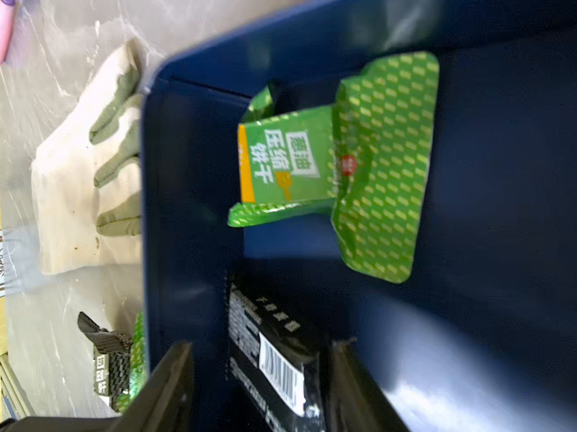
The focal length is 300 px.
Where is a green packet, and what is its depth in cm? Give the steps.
Location: (368, 135)
Edge pixels: (239, 146), (428, 169)
Apparent size = sqrt((428 - 239)**2 + (169 - 146)**2) = 190 px
Actual size ~ 6.8 cm
Distance from the camera = focal length * actual size / apparent size = 300 * 6.8 / 190 = 10.7 cm
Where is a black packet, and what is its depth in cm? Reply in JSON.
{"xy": [279, 354], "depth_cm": 10.3}
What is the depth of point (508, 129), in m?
0.090
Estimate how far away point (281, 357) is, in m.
0.102
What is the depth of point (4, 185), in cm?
48.7
